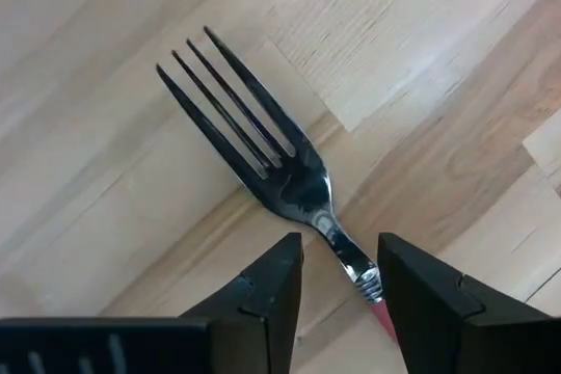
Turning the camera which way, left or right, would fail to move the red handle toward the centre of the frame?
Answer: left
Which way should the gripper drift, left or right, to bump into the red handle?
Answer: right
